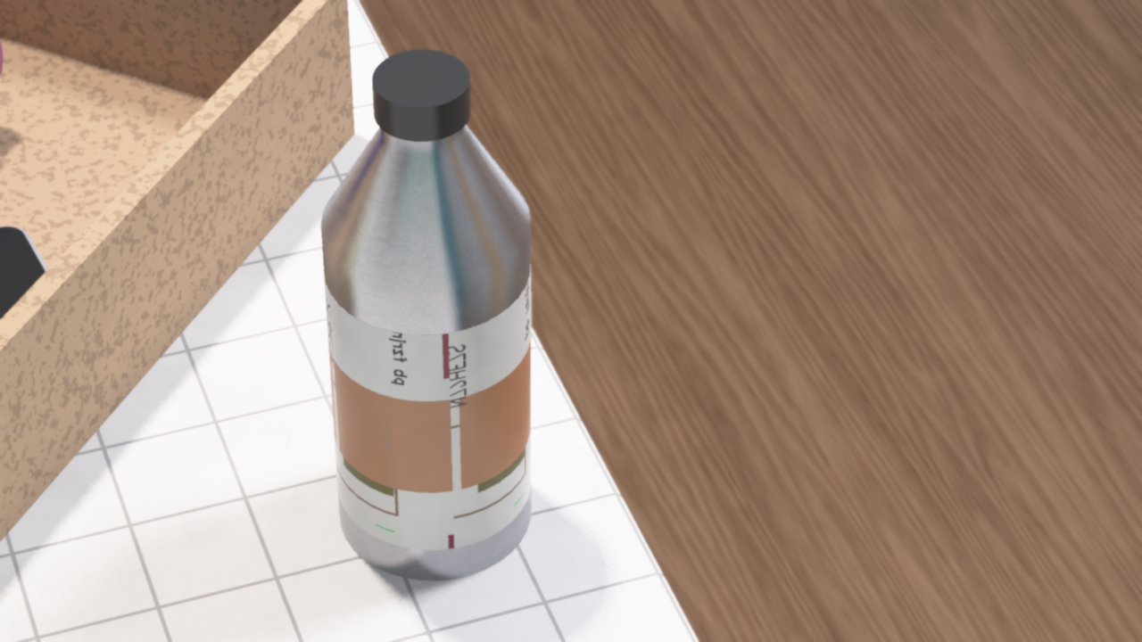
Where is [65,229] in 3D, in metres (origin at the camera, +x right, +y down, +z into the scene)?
(-0.195, -0.035, 1.102)

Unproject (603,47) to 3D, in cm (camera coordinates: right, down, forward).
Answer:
(3.1, -25.7, 268.1)

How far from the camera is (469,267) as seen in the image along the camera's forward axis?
0.88m

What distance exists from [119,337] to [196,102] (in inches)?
6.91

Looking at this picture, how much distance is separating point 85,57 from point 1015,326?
133.6 centimetres

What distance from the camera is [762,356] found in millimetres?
2354

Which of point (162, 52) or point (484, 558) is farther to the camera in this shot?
point (162, 52)

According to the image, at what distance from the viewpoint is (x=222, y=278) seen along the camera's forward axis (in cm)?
108.0

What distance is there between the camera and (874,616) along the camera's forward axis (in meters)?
2.13

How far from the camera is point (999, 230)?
2481mm

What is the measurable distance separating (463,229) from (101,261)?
0.551ft

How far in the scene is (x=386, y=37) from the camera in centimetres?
269.1

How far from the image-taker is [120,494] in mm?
997

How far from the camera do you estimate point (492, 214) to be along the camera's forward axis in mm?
887

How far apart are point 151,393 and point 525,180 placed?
1503mm

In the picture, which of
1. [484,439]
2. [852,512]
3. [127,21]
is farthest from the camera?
[852,512]

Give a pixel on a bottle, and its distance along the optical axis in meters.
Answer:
(429, 333), 0.894 meters

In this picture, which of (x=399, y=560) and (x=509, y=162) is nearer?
(x=399, y=560)
